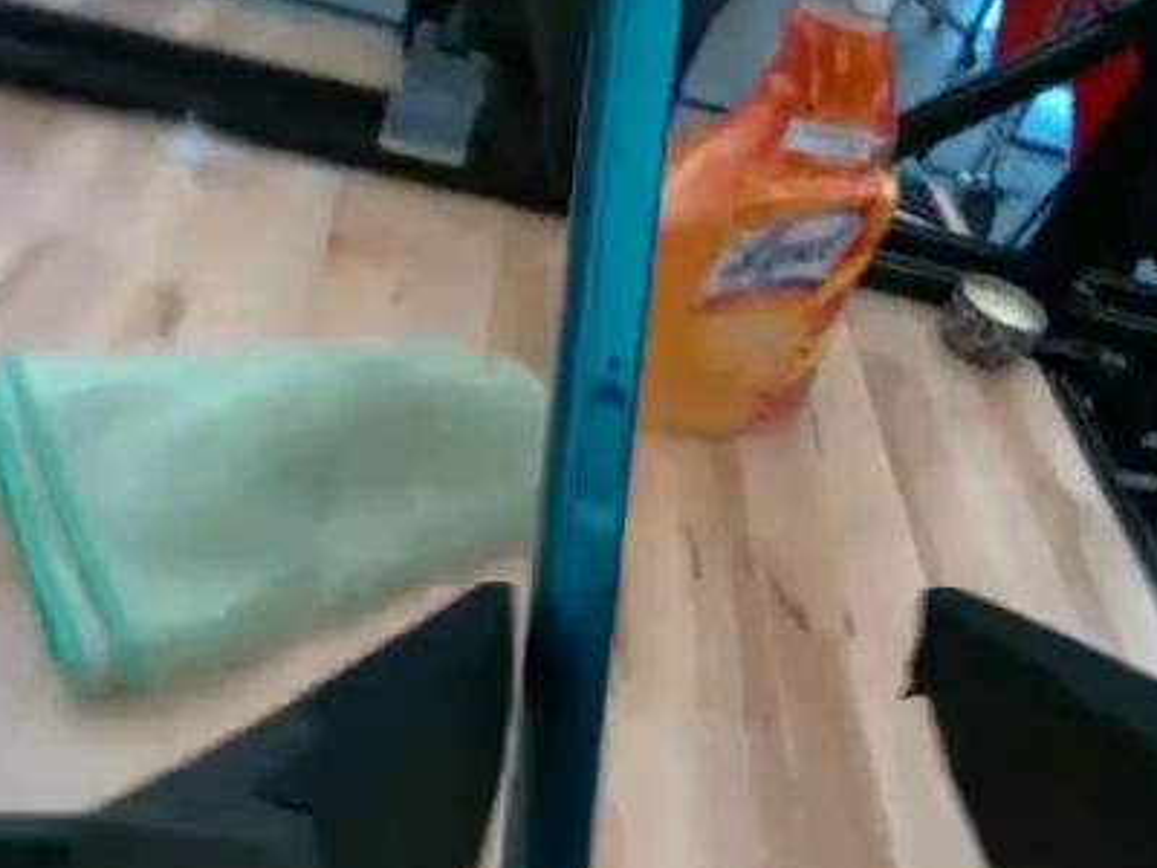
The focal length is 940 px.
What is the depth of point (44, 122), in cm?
52.3
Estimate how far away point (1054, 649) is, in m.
0.087
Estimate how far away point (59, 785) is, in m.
0.288
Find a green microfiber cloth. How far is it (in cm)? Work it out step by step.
Pixel: (235, 493)
Endpoints: (226, 357), (237, 655)
Size in the image = √((237 − 226)² + (655 − 357)²) = 298 px
True size ≈ 10.9 cm
Depth = focal length × true size ÷ size in the image = 940 × 10.9 ÷ 298 = 34.4 cm
